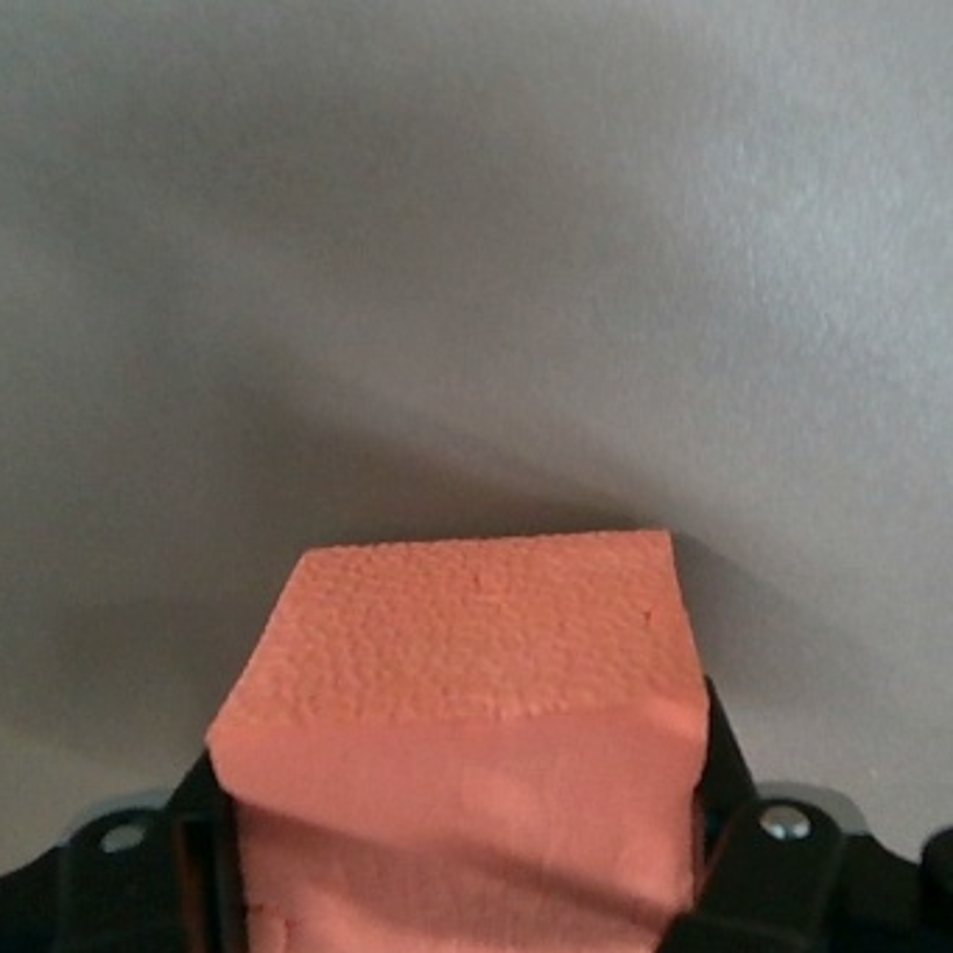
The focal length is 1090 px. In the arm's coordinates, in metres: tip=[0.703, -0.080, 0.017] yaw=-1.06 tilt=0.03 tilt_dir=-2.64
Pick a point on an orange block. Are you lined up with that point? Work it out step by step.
Orange block: at (462, 708)
Spot straight below the gripper: (486, 755)
Gap right in the picture ≈ 0.000 m
Gap up in the picture ≈ 0.024 m
Picture right, in the arm's axes = (cos(yaw), sin(yaw)) = (cos(-1.06), sin(-1.06)) = (0.489, -0.872)
Picture up, in the arm's axes = (-sin(yaw), cos(yaw)) = (0.872, 0.489)
Move = gap right × picture right + gap up × picture up = 0.000 × (0.489, -0.872) + 0.024 × (0.872, 0.489) = (0.021, 0.012) m
Goal = tip + move = (0.703, -0.080) + (0.021, 0.012) = (0.724, -0.068) m
Length of the move = √(0.021² + 0.012²) = 0.024 m
Lined up (within 0.02 m)? 0.024 ≥ 0.02, so no
